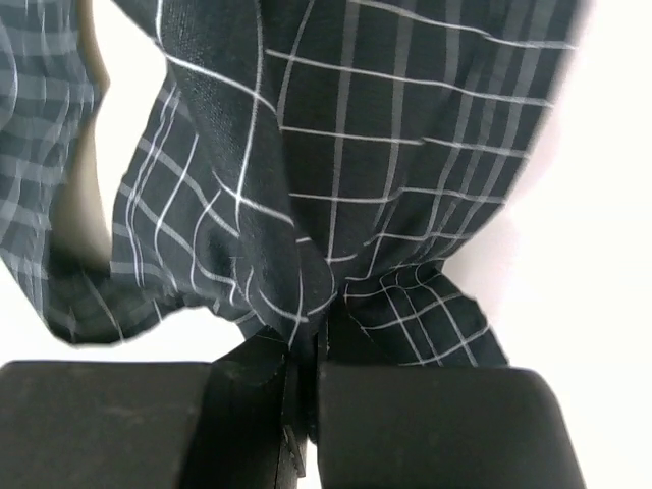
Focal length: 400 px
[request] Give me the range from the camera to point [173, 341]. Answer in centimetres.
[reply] 26.4
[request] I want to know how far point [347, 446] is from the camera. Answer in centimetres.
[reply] 3.0
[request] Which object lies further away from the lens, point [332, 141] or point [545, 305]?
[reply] point [545, 305]
